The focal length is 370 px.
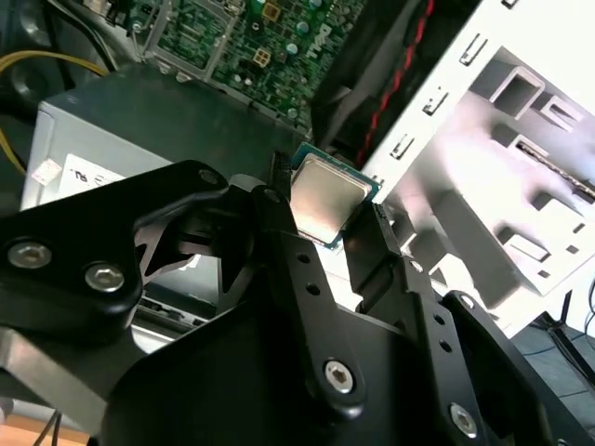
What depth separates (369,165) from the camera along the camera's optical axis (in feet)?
0.53

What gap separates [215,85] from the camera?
0.977ft

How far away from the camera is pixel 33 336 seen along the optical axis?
60 mm

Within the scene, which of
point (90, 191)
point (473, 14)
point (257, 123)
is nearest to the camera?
point (90, 191)

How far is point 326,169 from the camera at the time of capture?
0.470 ft

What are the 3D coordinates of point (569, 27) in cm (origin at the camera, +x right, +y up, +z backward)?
(20.9, 14.9, -28.0)

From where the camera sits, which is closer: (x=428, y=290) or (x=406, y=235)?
(x=428, y=290)

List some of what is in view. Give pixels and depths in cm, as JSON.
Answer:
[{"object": "cpu", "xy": [325, 198], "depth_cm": 15.0}]

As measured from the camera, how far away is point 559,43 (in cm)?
28.7

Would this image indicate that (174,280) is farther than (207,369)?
Yes

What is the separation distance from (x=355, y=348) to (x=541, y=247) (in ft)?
1.27

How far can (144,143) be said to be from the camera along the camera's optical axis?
0.18 metres

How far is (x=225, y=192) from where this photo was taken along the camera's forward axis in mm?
106

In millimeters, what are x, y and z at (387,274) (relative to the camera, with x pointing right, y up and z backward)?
(30, -18, -122)

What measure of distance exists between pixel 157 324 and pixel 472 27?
21.5cm

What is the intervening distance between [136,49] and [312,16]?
0.14 meters

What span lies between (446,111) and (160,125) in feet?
0.48

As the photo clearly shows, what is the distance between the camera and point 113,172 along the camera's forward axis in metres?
0.18
